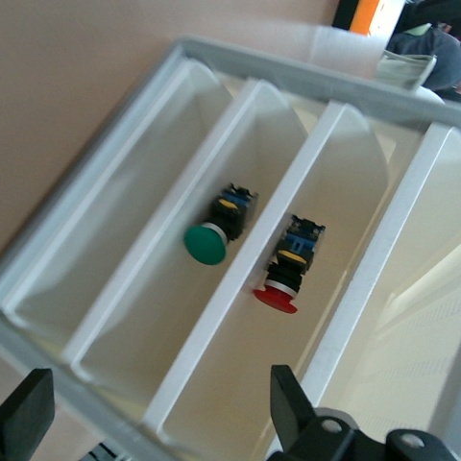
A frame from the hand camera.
Query: The red cap, left of the hand or right of it? Reply in plain English.
Result: Relative to my fingers, the red cap is on my right.
Query: How far does the hand need to go straight ahead to be even with the red cap, in centimetres? Reply in plain English.
Result: Looking down the gripper's axis, the fingertips are behind the red cap by 13.9 cm.
